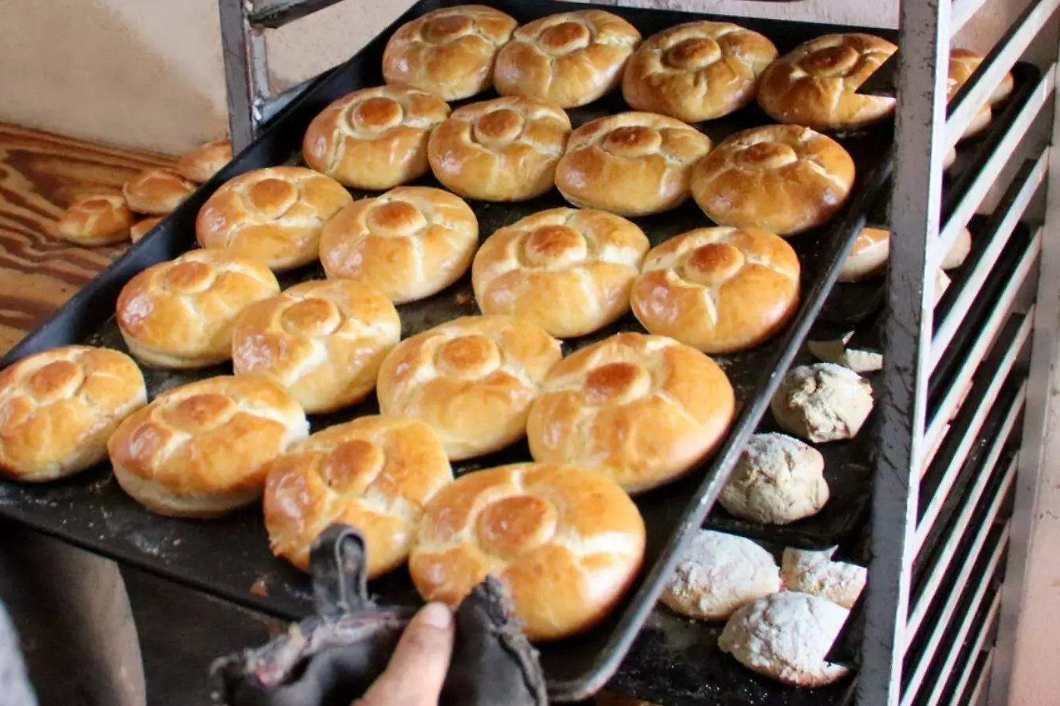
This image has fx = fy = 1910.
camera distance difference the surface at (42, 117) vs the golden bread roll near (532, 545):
5 feet
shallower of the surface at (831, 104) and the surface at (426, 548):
the surface at (426, 548)
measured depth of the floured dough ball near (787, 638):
4 feet
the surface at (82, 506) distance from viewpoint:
4 feet
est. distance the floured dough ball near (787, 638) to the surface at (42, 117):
5 feet
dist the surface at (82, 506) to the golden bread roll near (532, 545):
1 foot
